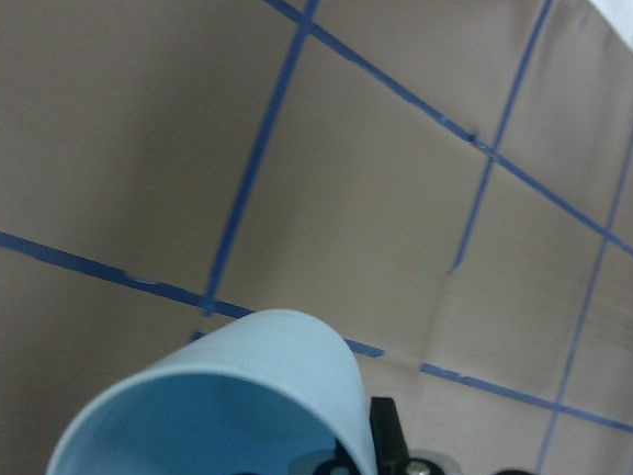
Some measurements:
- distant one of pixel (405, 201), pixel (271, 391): pixel (405, 201)
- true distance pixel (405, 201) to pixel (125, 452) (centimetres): 37.4
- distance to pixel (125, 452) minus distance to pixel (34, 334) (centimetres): -18.5
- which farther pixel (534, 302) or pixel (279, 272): pixel (534, 302)
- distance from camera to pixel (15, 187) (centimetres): 32.3
